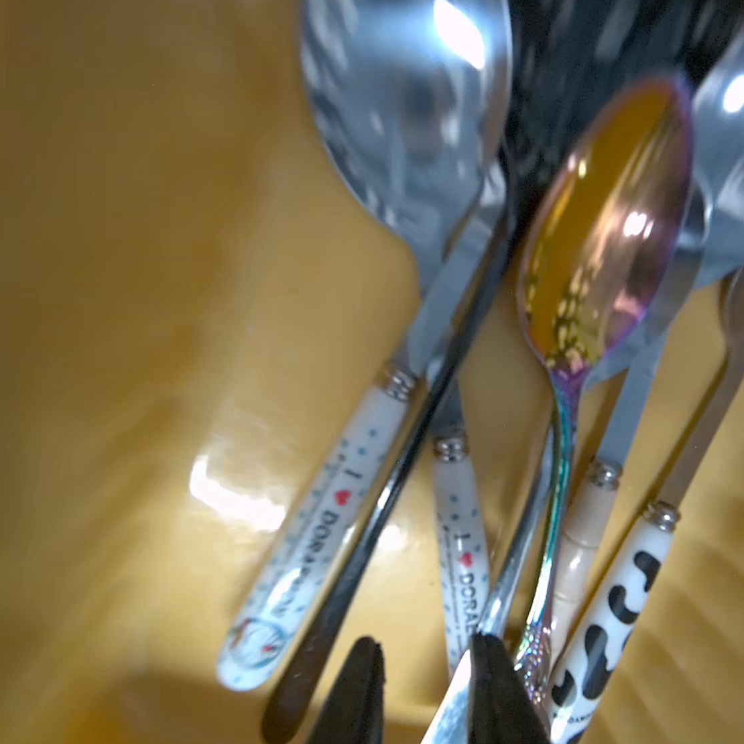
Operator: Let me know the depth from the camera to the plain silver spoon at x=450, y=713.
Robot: It's about 124 millimeters away.
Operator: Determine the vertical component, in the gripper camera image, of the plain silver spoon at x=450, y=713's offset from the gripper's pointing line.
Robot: About 41 millimeters down.
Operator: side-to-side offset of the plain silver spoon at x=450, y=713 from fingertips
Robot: About 7 millimeters right.
